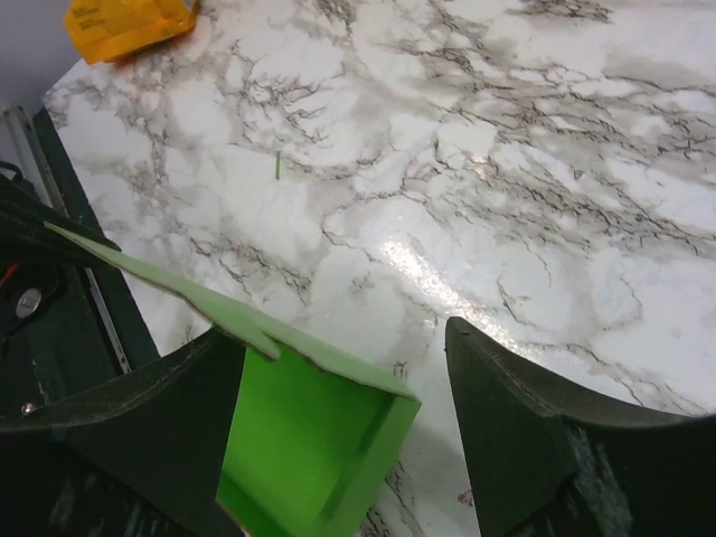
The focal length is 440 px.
Say the depth of pixel 459,56.
(A) 12.6 inches
(B) 8.6 inches
(A) 12.6 inches
Please estimate how far pixel 282,215 lies from pixel 412,232.
(A) 4.1 inches
(B) 8.5 inches
(A) 4.1 inches
Distance, pixel 459,56 to pixel 681,395?
(A) 5.8 inches
(B) 3.3 inches
(C) 1.9 inches
(D) 10.2 inches
(D) 10.2 inches
Give the 3D distance separating pixel 542,37 and pixel 116,119.
(A) 17.0 inches
(B) 8.8 inches
(A) 17.0 inches
Need to know the nearer one: pixel 542,37 or pixel 681,395.
(A) pixel 542,37
(B) pixel 681,395
(B) pixel 681,395
Which is farther from the spot the photo was taken from, pixel 116,119 or pixel 282,215?
(A) pixel 116,119
(B) pixel 282,215
(A) pixel 116,119
